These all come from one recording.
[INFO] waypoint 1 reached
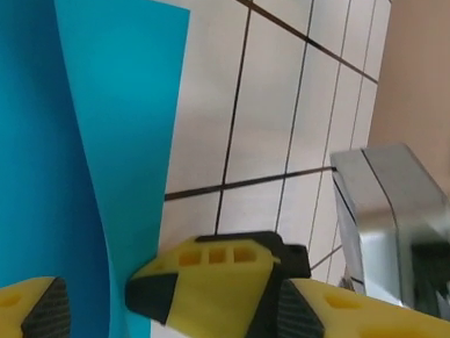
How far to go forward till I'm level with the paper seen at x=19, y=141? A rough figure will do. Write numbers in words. Five centimetres
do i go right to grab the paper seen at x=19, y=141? No
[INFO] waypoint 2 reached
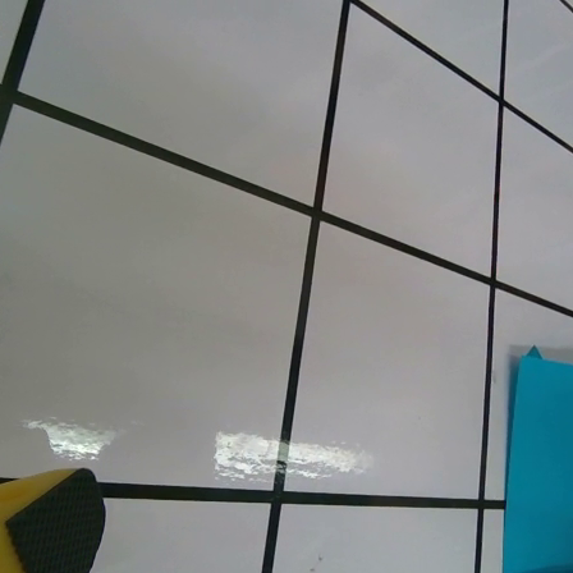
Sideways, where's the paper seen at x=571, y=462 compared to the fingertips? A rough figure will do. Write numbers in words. Right by twelve centimetres
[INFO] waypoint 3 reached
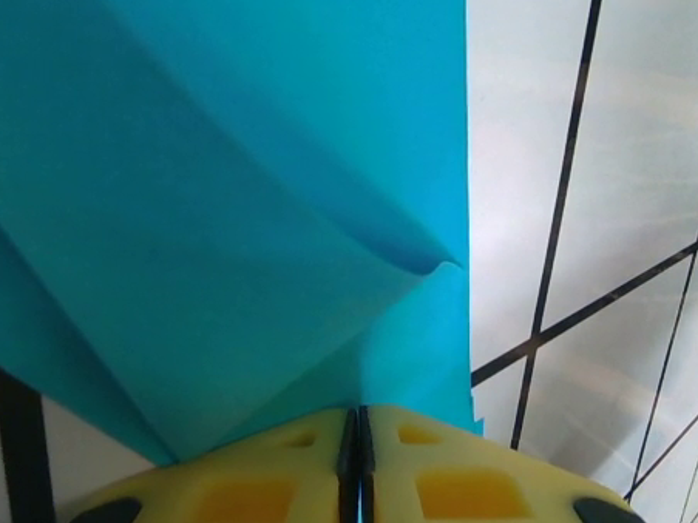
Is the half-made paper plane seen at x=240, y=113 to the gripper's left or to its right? Left
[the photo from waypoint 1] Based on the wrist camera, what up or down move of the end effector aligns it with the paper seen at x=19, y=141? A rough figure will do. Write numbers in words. Up by one centimetre
